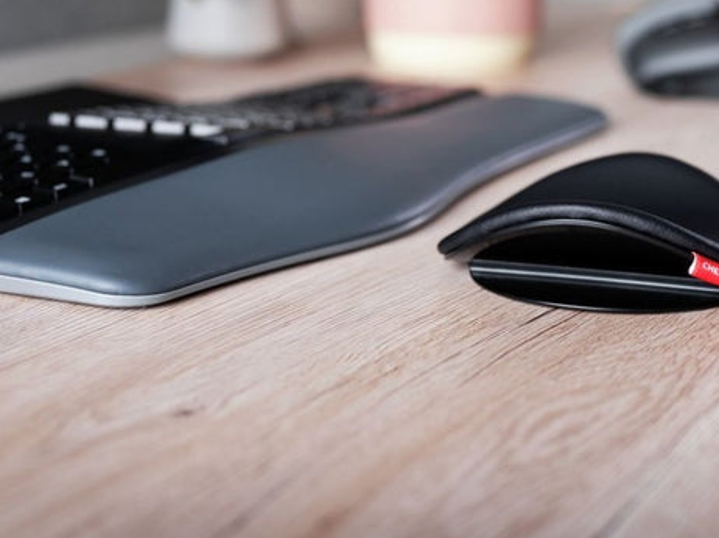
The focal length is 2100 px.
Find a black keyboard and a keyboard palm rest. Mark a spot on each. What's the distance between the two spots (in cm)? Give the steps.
Black keyboard: at (260, 111), depth ≈ 98.0 cm
Keyboard palm rest: at (271, 202), depth ≈ 84.5 cm
Difference in the image plane ≈ 4.6 cm
Depth difference = 98.0 − 84.5 = 13.5 cm
Straight-line distance = √(difference in the image plane² + depth difference²) = √(4.6² + 13.5²) = 14.3 cm
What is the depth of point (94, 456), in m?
0.688
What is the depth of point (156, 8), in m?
1.335
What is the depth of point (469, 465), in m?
0.688
